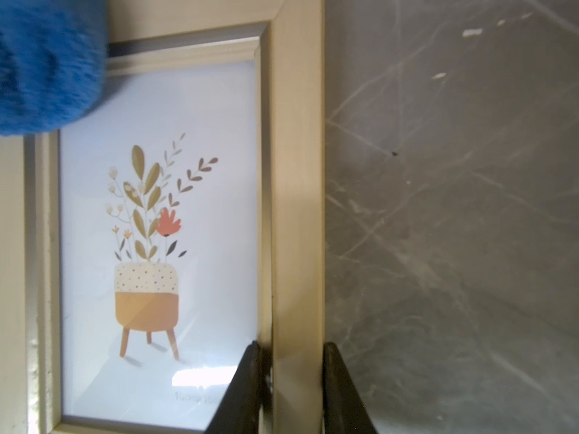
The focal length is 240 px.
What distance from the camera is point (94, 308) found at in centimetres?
10.6

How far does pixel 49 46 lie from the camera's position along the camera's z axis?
0.08 m

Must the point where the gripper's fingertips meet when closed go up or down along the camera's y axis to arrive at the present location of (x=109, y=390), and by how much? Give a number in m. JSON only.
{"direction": "down", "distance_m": 0.022}

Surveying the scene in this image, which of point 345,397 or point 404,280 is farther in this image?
point 404,280

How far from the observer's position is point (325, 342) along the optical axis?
9.4 cm

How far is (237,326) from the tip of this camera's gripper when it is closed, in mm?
21

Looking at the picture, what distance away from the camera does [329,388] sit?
0.07 m

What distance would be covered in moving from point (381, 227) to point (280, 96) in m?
0.06

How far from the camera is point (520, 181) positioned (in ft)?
0.30

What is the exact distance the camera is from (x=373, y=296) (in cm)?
9.7

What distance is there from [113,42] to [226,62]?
48 mm

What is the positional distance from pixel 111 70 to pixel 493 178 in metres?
0.16

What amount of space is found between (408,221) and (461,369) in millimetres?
55

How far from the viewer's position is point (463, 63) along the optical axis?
93 mm

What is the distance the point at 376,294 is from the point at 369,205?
3.3 centimetres

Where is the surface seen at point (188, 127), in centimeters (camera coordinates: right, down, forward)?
(-4.2, -3.4, 9.9)

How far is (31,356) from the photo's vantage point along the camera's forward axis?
105mm

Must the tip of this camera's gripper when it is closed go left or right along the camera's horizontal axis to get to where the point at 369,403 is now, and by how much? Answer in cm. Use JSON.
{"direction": "right", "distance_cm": 3.5}

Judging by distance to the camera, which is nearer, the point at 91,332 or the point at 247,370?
the point at 247,370

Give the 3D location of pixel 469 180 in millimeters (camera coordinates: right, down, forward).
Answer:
(67, -13, 93)

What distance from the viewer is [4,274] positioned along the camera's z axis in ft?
0.35

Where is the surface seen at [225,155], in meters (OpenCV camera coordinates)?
(-0.026, -0.023, 0.097)

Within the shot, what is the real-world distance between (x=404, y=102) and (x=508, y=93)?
36 millimetres

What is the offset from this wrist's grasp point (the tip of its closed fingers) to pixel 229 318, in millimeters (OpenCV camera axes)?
(-22, -12, 4)

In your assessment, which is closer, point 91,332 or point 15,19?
point 15,19
